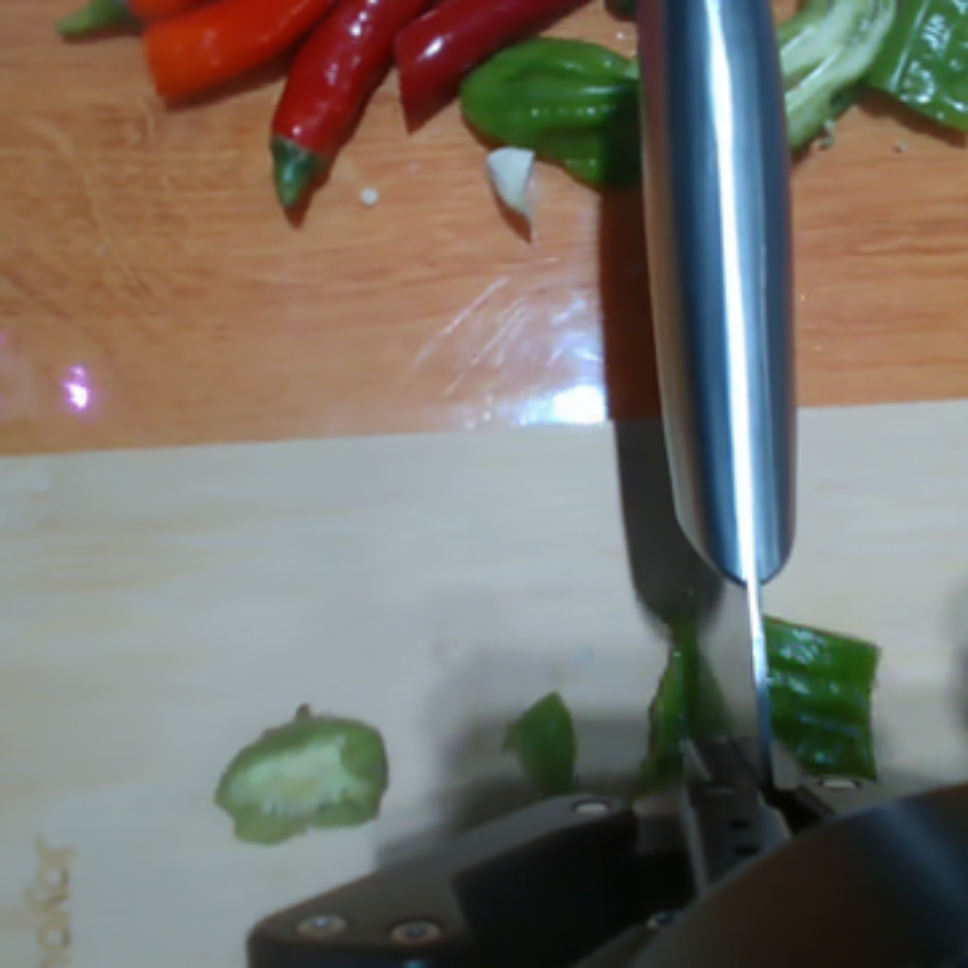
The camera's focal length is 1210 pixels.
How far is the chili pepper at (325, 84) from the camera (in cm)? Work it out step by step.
True span: about 1.9 cm
Edge pixels: (293, 64), (364, 108)
Apparent span = sqrt((364 - 293)^2 + (108 - 64)^2) = 84 px
Depth = focal length * true span / apparent span = 1210 * 1.9 / 84 = 27.4 cm
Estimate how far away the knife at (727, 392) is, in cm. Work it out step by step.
True span: about 2.1 cm
Edge pixels: (661, 395), (793, 391)
Apparent span = sqrt((793 - 661)^2 + (395 - 391)^2) = 132 px
Depth = focal length * true span / apparent span = 1210 * 2.1 / 132 = 19.2 cm
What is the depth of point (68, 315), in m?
0.298
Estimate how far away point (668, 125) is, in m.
0.191
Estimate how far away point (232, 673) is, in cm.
27.4
